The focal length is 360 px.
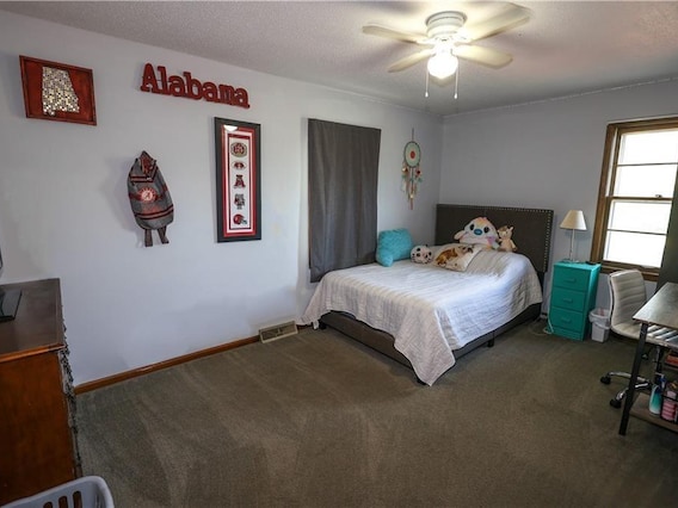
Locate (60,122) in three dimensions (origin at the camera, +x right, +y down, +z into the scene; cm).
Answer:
(-175, -83, 235)

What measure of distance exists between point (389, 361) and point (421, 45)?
2380 millimetres

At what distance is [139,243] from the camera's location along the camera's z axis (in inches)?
107

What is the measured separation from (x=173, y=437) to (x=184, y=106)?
2.29 meters

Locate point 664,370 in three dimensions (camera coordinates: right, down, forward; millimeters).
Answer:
(2617, 936, 2800)

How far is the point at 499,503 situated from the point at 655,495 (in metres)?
0.78

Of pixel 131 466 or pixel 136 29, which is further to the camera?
pixel 136 29

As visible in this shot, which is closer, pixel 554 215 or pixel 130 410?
pixel 130 410

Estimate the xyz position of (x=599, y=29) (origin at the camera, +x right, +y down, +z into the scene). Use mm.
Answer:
(1542, -1328, 2073)

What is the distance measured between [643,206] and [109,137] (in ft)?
15.0

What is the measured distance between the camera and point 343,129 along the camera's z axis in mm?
3677

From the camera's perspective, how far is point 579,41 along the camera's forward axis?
7.39 feet

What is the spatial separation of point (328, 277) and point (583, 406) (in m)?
2.29

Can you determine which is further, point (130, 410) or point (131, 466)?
point (130, 410)

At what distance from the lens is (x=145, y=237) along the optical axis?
2.73 m

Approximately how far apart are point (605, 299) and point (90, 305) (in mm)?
4524

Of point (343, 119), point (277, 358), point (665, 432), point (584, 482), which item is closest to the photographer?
point (584, 482)

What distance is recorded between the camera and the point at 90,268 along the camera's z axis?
2.56 m

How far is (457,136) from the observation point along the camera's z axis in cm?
465

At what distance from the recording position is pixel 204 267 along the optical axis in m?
3.06

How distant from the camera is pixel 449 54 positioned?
6.69 ft

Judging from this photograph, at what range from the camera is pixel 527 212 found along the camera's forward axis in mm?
3967

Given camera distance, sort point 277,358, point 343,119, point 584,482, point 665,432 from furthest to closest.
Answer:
1. point 343,119
2. point 277,358
3. point 665,432
4. point 584,482
